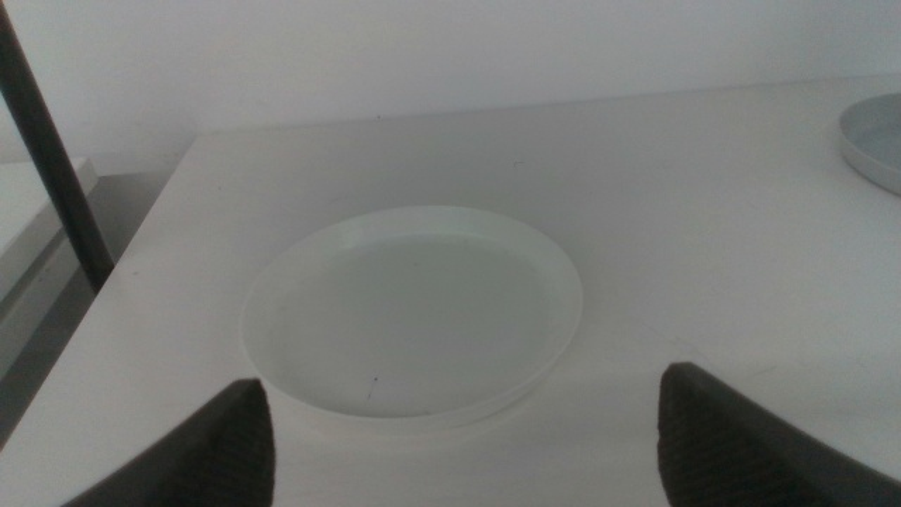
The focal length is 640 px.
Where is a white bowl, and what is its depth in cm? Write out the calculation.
Location: (411, 310)
Edge pixels: (252, 284), (571, 339)
Apparent size = sqrt((571 - 252)**2 + (339 - 284)**2) = 324 px
True size ~ 18.6 cm
Depth = focal length * true size / apparent size = 640 * 18.6 / 324 = 36.7 cm
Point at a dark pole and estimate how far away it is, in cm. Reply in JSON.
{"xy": [55, 147], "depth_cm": 38.6}
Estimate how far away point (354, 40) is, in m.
0.582
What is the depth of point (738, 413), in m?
0.094
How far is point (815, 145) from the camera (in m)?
0.514
